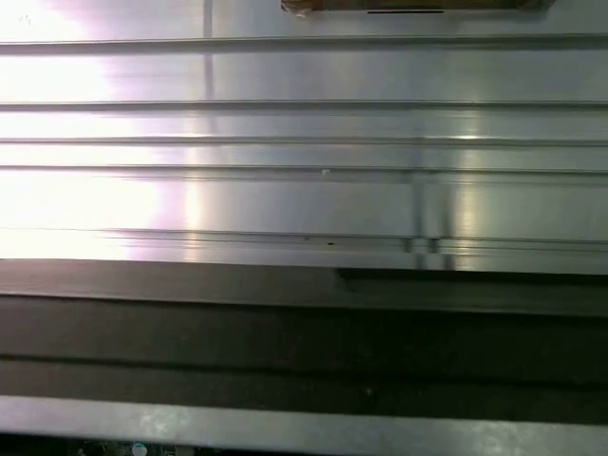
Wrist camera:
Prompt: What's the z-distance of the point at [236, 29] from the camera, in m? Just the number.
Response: 0.206

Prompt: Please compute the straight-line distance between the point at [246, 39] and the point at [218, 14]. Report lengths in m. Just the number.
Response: 0.021

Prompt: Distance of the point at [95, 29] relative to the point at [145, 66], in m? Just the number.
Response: 0.036

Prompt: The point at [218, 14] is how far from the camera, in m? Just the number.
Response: 0.206

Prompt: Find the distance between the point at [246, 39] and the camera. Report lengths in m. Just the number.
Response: 0.206

